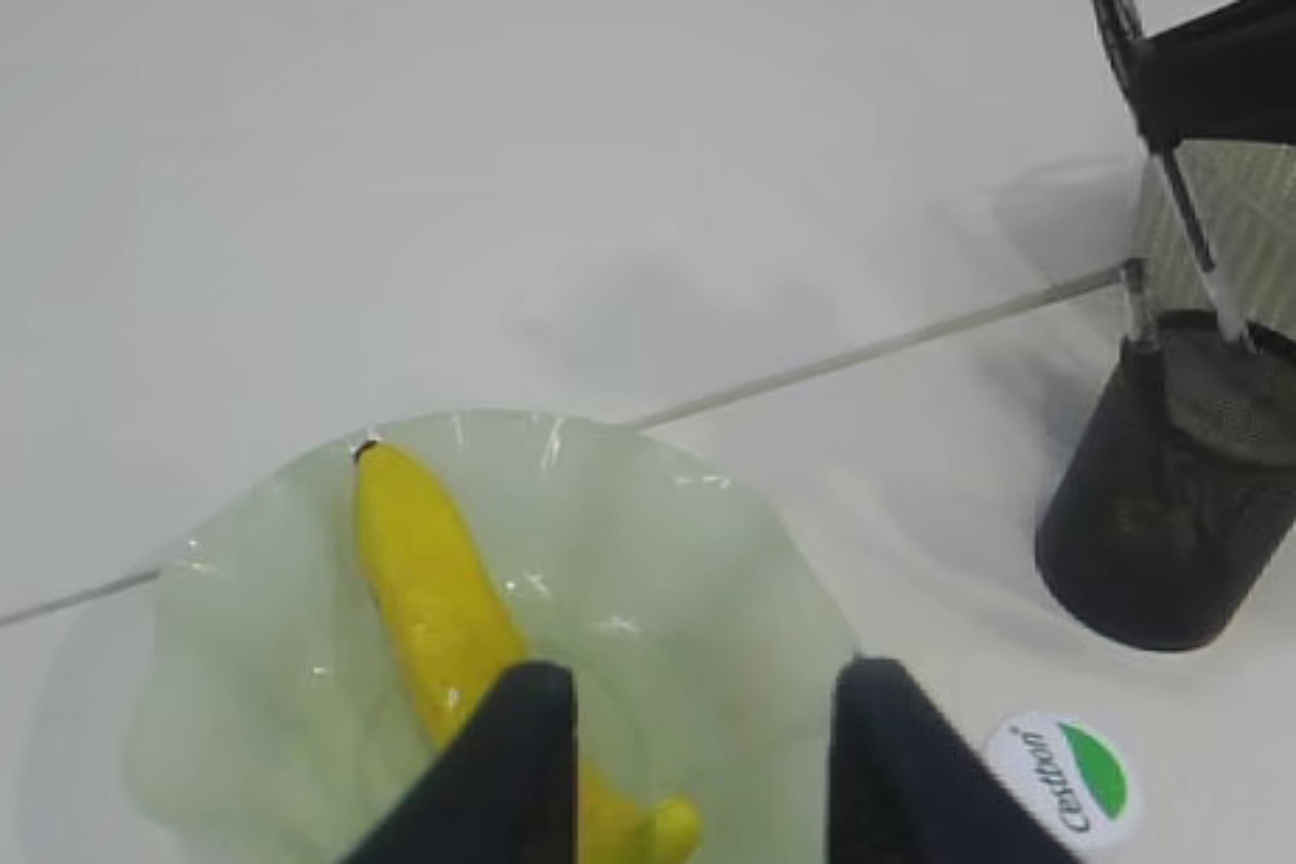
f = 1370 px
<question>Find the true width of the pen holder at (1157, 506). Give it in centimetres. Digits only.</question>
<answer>7.7</answer>
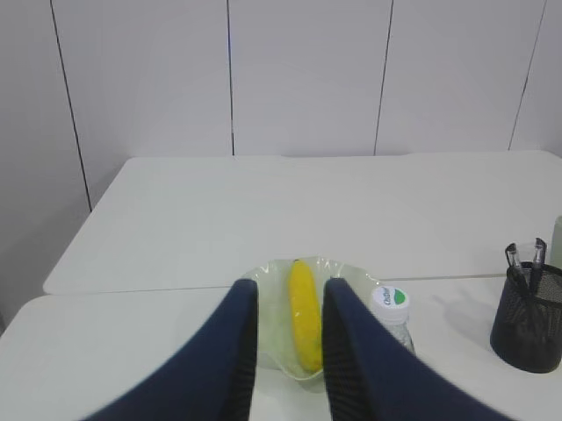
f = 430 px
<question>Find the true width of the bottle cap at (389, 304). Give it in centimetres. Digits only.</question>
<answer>3.0</answer>
